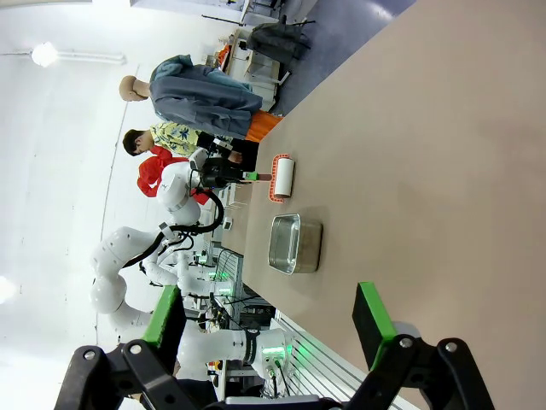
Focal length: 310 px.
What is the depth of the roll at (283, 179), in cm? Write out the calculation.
Physical size ≈ 10.6 cm
Opposite edges: (281, 197), (286, 158)
Size in pixels = √((286 - 281)² + (197 - 158)²) = 39 px
Distance from the camera = focal length × physical size / size in pixels = 310 × 10.6 / 39 = 84.3 cm
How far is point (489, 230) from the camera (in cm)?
26.6
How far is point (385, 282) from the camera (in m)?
0.418
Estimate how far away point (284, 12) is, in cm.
364.6
